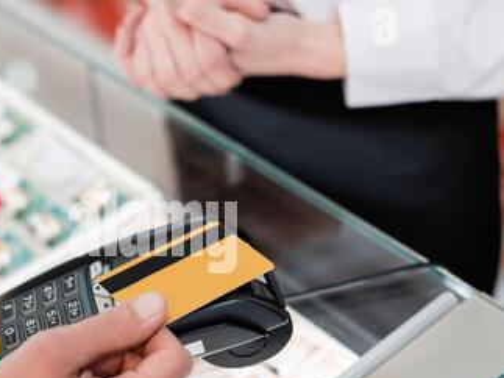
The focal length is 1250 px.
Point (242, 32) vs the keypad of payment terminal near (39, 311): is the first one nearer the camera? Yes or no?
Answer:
no
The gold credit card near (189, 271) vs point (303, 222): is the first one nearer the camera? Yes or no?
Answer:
yes
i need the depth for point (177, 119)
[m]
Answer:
That's 0.924 metres.
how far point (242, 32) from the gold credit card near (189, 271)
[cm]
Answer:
About 25.4 centimetres, straight-line.
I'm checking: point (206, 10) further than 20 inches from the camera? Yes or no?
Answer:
yes
